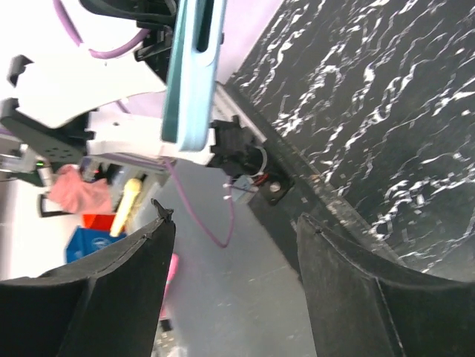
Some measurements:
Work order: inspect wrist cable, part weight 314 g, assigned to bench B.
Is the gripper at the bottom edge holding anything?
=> No, nothing visible
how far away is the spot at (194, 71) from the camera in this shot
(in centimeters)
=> 10.0 centimeters
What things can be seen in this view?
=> A black marble-patterned surface, a white and black robot arm with a light blue panel and a purple cable, a grey floor, some colorful items on the left, and two dark gripper fingers.
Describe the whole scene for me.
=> The view is tilted, with a black surface with white marble-like veins on the right and a grey floor below the middle. A white and black robot arm with a purple cable reaches in from the upper left, and blurry red, yellow, blue and pink items lie on the left. Two dark gripper fingers stick up from the bottom edge.
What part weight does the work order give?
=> 314 g
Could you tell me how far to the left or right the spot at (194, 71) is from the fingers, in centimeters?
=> left: 1.3 centimeters
